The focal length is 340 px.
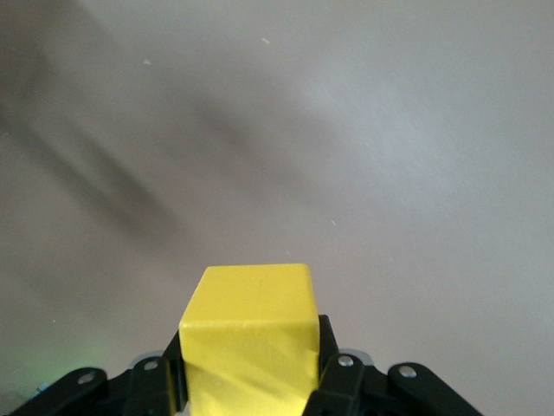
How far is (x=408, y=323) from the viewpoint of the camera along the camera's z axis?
457 millimetres

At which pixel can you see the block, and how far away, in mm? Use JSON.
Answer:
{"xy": [249, 334], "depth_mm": 122}

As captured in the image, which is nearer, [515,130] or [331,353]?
[331,353]

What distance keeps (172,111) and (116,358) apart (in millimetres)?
410

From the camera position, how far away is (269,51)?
0.389 metres

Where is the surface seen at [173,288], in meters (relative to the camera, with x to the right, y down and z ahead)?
(-0.156, 0.116, 0.494)

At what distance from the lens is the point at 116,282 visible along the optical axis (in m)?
0.505

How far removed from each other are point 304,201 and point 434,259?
183mm

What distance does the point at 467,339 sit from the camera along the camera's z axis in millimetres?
450

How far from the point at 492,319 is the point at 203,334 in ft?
1.488

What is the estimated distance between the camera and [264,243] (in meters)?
0.454

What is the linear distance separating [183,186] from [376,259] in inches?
10.76

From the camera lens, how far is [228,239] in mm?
460

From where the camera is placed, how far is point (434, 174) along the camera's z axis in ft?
1.312

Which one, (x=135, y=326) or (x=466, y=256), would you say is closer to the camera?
(x=466, y=256)

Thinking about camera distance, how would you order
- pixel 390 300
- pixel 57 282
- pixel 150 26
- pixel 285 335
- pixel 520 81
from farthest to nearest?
1. pixel 57 282
2. pixel 390 300
3. pixel 150 26
4. pixel 520 81
5. pixel 285 335

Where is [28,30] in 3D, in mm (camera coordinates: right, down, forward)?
(-318, -226, 421)

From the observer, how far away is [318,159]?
41.5 cm
